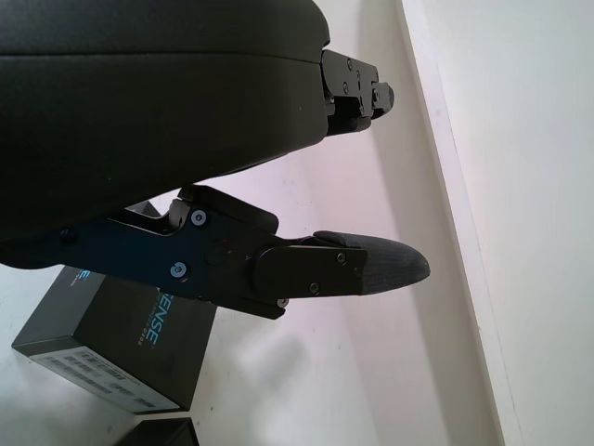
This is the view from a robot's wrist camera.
Operator: is point [414, 237] further away than 0.3 metres from cam
Robot: Yes.
Operator: is point [476, 294] further away than 0.81 metres from cam
Robot: No.
Operator: is point [171, 356] further away than 0.1 metres from cam
Robot: Yes.
Operator: is point [482, 198] further away than 0.3 metres from cam
Robot: Yes.
Operator: is point [521, 236] further away than 0.2 metres from cam
Robot: Yes.
Operator: is point [471, 138] further away than 0.95 metres from cam
Robot: No.
Operator: Find the distance between point [427, 55] and point [476, 294]. Use m.
Robot: Approx. 0.301 metres.
